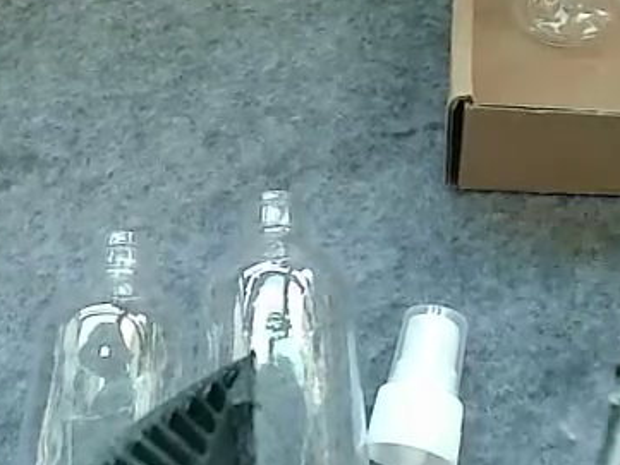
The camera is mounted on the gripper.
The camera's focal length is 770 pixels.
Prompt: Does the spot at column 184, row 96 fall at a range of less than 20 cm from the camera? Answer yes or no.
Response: No

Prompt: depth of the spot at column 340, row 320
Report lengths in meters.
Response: The spot at column 340, row 320 appears at a camera distance of 0.222 m.

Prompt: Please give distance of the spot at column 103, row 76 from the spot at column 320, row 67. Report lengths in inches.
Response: Straight-line distance, the spot at column 103, row 76 to the spot at column 320, row 67: 3.1 in.

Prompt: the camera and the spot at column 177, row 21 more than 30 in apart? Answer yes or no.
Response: No

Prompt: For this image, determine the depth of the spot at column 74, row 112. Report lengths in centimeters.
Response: From the viewpoint of this photo, the spot at column 74, row 112 is 27.7 cm away.

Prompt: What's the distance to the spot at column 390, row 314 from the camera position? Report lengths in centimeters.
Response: The distance from the camera to the spot at column 390, row 314 is 22.1 cm.

